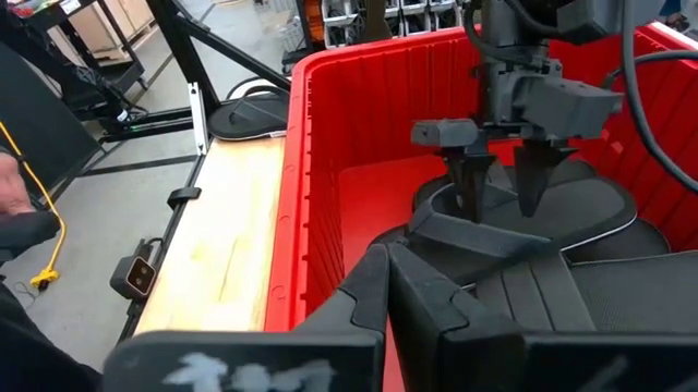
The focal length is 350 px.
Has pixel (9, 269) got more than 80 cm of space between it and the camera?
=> yep
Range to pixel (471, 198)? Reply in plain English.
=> Its depth is about 33.5 cm.
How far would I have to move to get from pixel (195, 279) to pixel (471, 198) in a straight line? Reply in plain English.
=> Looks like 40.1 cm.
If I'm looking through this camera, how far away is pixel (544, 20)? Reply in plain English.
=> About 25.2 cm.
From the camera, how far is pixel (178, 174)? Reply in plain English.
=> Looks like 222.0 cm.
